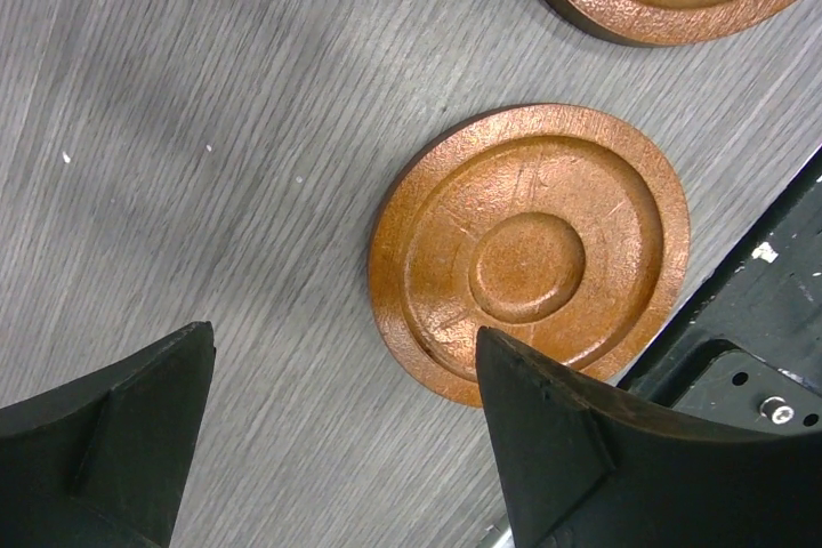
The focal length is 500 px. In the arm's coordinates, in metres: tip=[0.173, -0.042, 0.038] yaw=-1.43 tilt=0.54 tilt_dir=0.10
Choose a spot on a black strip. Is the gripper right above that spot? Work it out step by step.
Black strip: pixel (759, 343)
Where the gripper would land: (342, 298)
Offset right in the image ≈ 0.165 m
Offset up in the image ≈ -0.021 m
Image right, in the arm's axes = (cos(yaw), sin(yaw)) = (cos(-1.43), sin(-1.43)) = (0.140, -0.990)
Image up, in the arm's axes = (-sin(yaw), cos(yaw)) = (0.990, 0.140)
Move = offset right × image right + offset up × image up = 0.165 × (0.140, -0.990) + (-0.021) × (0.990, 0.140) = (0.002, -0.166) m
Goal = tip + move = (0.173, -0.042) + (0.002, -0.166) = (0.175, -0.208) m
Length of the move = √(0.002² + (-0.166)²) = 0.166 m
Lined up (within 0.02 m)? 0.166 ≥ 0.02, so no
